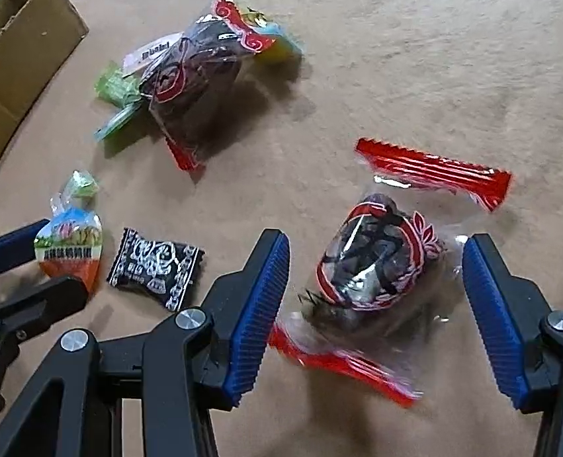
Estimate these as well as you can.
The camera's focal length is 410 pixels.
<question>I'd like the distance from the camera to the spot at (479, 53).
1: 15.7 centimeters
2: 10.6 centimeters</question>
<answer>1: 15.7 centimeters</answer>
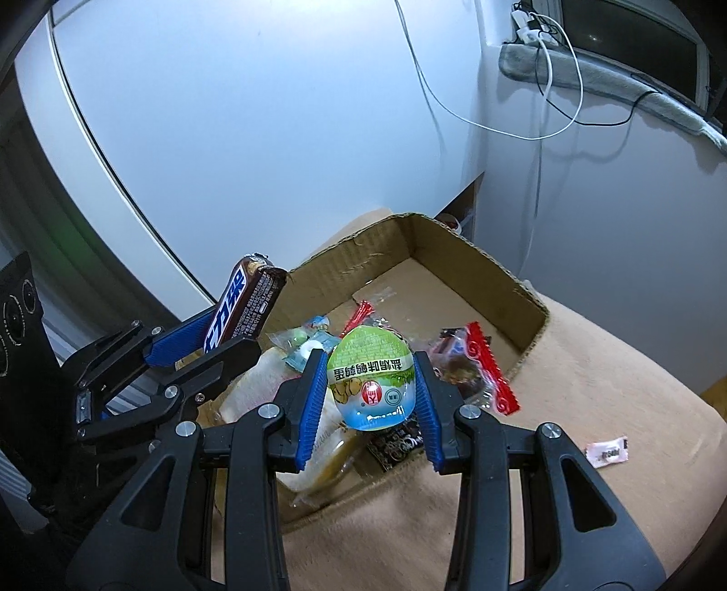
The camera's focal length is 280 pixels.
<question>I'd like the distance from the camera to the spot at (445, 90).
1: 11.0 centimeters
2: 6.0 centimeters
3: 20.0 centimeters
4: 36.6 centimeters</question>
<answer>4: 36.6 centimeters</answer>
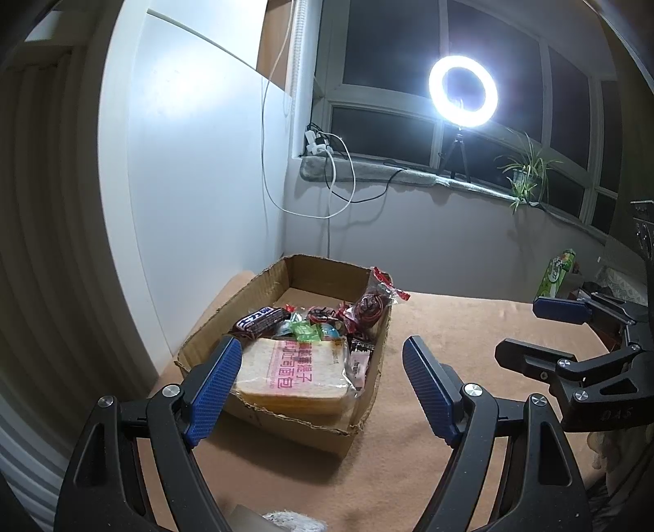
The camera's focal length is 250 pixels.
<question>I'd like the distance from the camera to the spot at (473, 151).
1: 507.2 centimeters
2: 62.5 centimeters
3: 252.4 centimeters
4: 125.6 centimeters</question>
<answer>4: 125.6 centimeters</answer>
